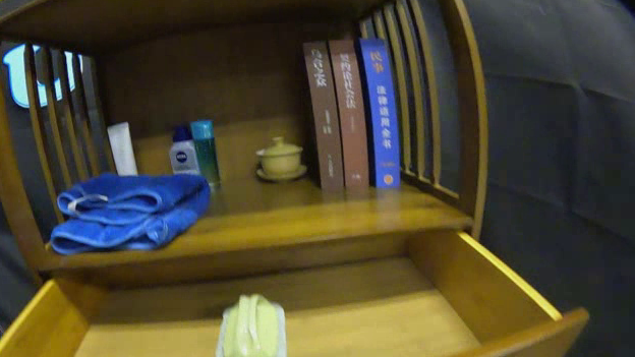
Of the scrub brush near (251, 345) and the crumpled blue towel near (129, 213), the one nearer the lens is the scrub brush.
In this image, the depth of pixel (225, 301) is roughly 40 centimetres.
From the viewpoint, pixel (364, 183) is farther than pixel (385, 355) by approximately 23 centimetres.
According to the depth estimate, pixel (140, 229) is 33 centimetres from the camera.
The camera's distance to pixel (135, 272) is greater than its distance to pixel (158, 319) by 7 centimetres.
